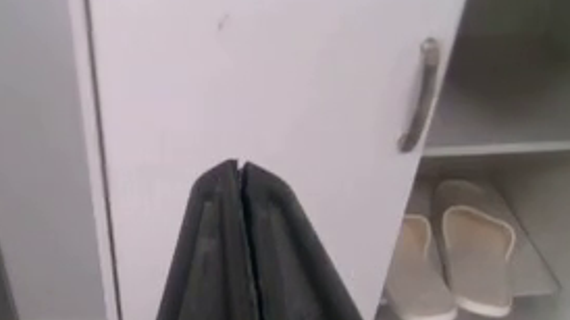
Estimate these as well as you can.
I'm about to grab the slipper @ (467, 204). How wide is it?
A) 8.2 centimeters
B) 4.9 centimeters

A

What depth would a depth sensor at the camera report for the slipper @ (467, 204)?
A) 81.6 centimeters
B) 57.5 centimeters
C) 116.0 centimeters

A

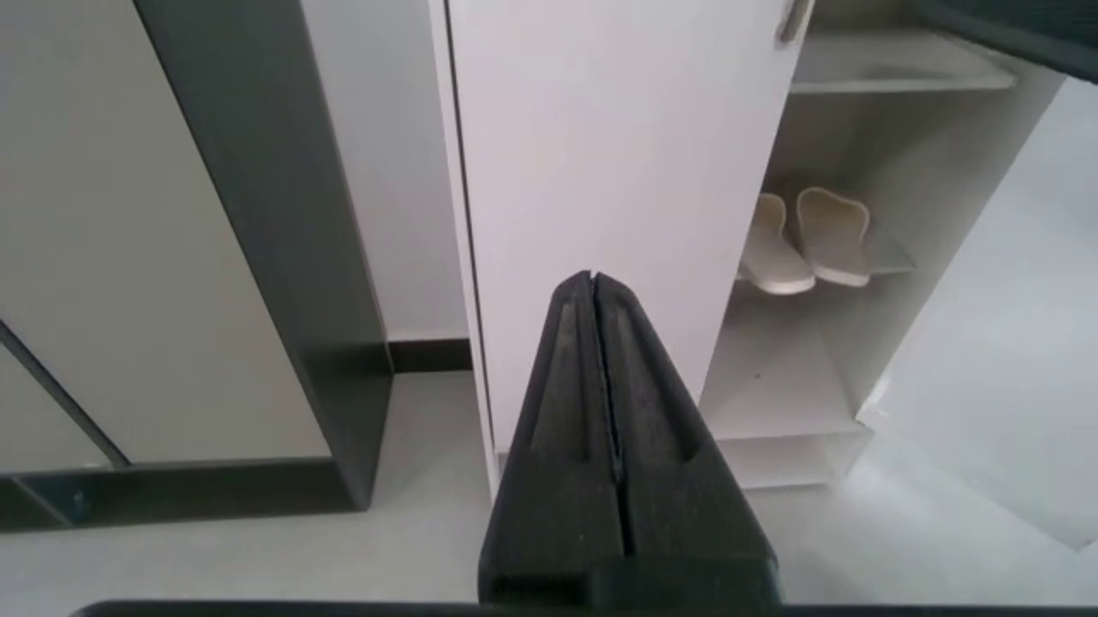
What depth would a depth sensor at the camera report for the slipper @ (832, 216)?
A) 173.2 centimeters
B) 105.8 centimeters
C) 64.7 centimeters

C

